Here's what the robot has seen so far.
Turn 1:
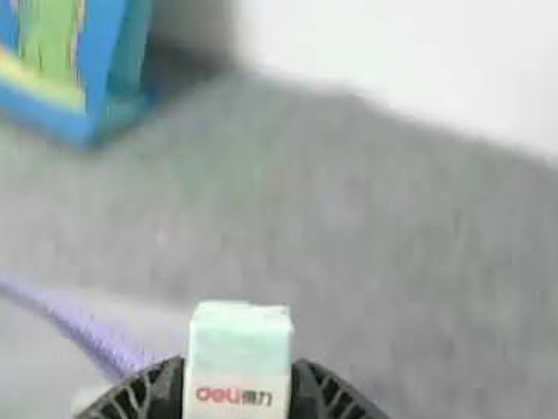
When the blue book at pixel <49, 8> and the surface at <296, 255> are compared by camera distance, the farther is the blue book at pixel <49, 8>.
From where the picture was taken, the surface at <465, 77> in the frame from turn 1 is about 18 inches away.
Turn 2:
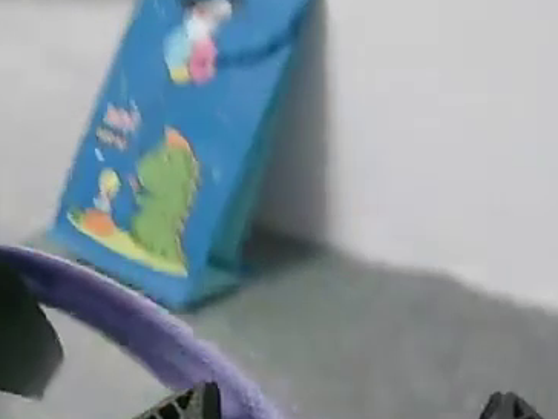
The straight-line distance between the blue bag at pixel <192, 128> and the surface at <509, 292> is 10 inches.
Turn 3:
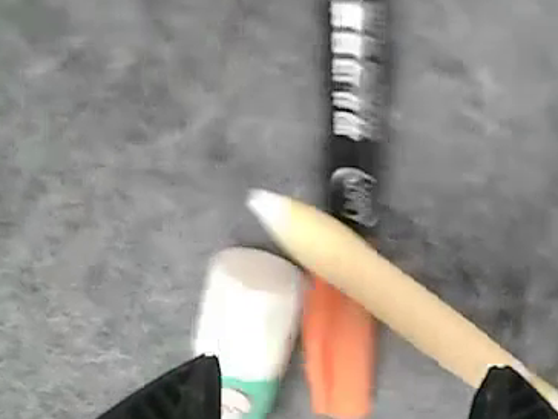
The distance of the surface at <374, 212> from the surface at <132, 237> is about 2 inches.
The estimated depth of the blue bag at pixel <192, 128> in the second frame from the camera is 21 inches.
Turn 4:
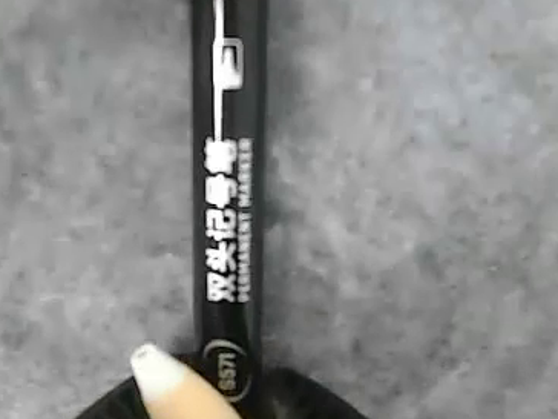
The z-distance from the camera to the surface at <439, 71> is 4 inches.
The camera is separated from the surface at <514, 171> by 4 inches.
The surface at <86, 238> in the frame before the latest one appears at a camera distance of 6 inches.
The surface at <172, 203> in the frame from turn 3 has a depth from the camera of 6 inches.
